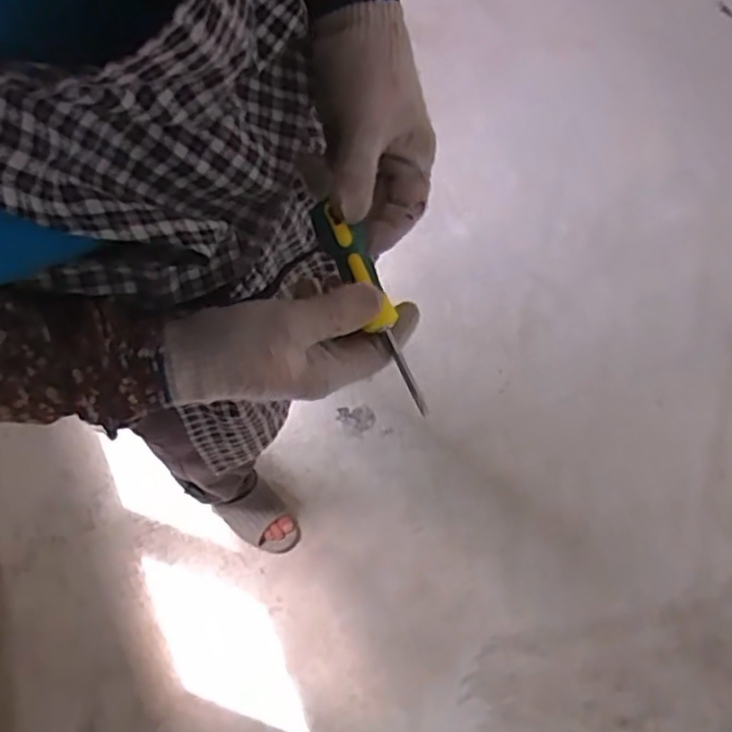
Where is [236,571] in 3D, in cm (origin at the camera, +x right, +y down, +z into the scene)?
(-21.6, 34.3, 114.5)

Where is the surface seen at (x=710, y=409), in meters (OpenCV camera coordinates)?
(0.669, 0.085, 1.344)

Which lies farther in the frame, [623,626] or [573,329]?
[573,329]

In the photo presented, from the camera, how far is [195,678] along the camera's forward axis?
1077 mm

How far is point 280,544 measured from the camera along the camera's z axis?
1160mm

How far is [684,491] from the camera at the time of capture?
128.6 centimetres

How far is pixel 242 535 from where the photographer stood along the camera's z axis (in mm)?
1156

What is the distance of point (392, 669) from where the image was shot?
1.104 metres

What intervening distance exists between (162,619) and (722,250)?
135.1 centimetres

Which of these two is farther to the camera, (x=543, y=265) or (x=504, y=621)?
(x=543, y=265)

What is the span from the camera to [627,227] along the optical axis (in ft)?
5.003

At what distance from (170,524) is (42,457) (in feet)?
0.809

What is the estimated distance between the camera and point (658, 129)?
1.638m

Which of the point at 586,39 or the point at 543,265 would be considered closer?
the point at 543,265

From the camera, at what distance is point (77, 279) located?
38.8cm

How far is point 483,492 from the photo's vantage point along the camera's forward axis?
1.237m

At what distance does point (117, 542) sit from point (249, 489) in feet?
0.771

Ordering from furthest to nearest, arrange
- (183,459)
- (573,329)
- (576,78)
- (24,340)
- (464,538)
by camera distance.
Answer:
(576,78) > (573,329) > (464,538) > (183,459) > (24,340)

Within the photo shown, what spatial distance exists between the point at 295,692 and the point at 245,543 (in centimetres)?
24.7

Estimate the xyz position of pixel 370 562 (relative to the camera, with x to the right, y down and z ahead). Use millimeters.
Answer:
(7, 334, 1169)

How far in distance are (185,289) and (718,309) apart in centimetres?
134.7

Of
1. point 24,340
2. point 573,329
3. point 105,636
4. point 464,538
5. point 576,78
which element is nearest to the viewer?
point 24,340

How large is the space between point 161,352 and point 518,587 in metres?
0.939
